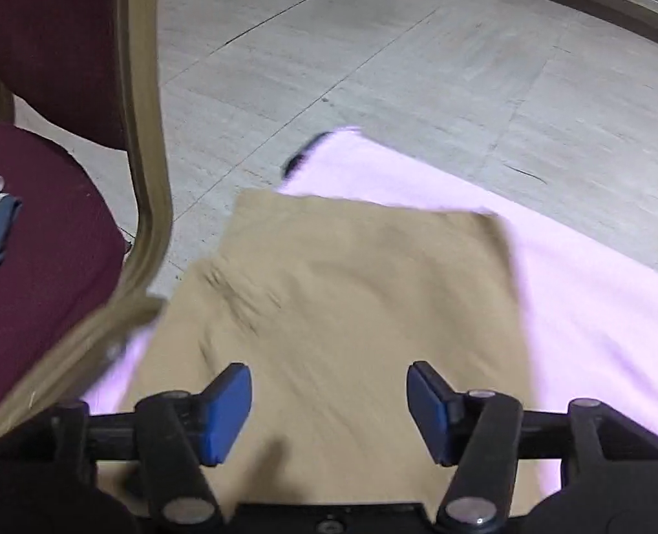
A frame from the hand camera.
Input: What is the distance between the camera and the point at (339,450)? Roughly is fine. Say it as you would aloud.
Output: two hundred ninety-six millimetres
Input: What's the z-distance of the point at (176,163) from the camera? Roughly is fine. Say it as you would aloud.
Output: one thousand forty millimetres
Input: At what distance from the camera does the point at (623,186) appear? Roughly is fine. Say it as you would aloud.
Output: nine hundred sixty-three millimetres
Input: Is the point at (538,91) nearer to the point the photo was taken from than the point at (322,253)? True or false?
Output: false
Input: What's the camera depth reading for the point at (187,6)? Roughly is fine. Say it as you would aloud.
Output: one thousand six hundred thirty-one millimetres
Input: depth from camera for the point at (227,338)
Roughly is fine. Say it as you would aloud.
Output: three hundred forty-six millimetres
